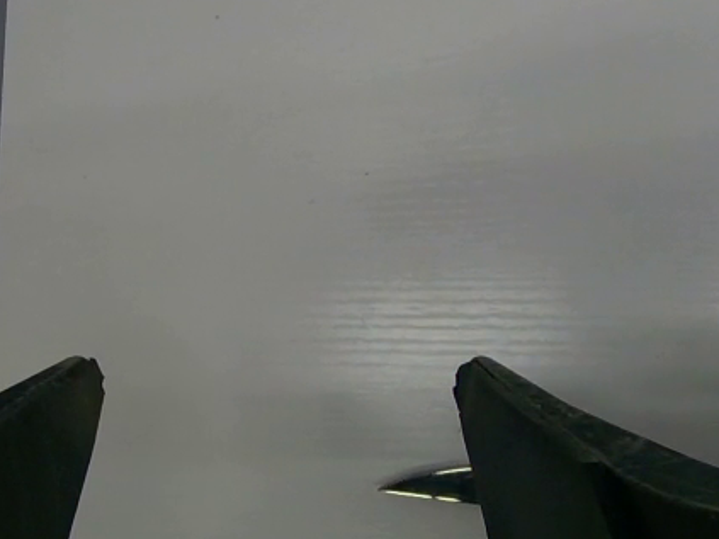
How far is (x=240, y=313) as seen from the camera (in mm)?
262

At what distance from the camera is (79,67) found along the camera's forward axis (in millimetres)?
298

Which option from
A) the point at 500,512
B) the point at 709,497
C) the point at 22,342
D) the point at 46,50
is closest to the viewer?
the point at 709,497

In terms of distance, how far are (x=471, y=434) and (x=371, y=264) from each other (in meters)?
0.12

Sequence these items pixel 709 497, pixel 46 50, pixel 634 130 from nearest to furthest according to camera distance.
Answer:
pixel 709 497, pixel 634 130, pixel 46 50

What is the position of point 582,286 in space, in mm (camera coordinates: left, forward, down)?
(-76, 236, 6)

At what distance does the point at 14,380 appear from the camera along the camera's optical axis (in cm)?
28.0

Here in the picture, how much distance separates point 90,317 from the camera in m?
0.28

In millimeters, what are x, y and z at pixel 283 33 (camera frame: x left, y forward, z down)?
(32, 277, -98)

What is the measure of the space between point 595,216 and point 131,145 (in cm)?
19.1

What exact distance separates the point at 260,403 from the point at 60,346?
0.10 m

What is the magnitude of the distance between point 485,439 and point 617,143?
0.484 feet

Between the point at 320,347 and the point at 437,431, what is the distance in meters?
0.05

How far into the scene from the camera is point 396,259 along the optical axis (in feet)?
0.83

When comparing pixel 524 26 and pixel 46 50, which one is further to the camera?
pixel 46 50

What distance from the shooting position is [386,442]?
24.2 cm

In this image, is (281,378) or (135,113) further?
(135,113)

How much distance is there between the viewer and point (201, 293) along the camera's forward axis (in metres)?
0.27

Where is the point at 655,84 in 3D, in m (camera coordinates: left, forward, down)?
(-0.102, 0.241, -0.064)

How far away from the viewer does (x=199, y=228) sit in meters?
0.27

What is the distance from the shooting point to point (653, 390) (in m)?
0.23

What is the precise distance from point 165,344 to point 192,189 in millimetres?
66

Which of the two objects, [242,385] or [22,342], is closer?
[242,385]
